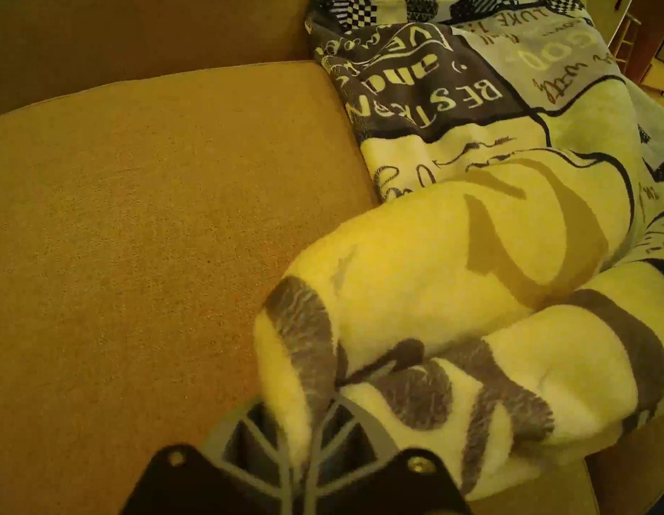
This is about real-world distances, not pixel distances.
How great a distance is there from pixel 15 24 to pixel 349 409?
596mm

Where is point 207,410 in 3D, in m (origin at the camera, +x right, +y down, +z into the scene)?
(-0.078, 0.096, 0.203)

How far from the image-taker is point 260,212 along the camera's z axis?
0.301 meters

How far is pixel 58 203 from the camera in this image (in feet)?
0.898

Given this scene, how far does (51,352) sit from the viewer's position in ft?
0.671

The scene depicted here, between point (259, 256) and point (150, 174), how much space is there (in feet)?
0.448

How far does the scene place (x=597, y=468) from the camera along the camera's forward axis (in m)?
0.275

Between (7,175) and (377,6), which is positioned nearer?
(7,175)

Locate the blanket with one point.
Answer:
[461,318]

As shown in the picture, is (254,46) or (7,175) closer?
(7,175)

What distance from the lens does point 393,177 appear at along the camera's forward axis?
1.098 feet

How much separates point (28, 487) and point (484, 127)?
50.4 cm

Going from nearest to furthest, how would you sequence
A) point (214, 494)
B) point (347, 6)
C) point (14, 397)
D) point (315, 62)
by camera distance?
point (214, 494)
point (14, 397)
point (315, 62)
point (347, 6)

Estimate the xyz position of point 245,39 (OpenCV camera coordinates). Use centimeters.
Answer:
(-11.5, -30.3, 46.7)

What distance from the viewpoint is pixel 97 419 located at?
0.187 meters

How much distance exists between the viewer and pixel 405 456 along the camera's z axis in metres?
0.077

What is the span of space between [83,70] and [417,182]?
442 millimetres

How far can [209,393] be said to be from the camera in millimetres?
210
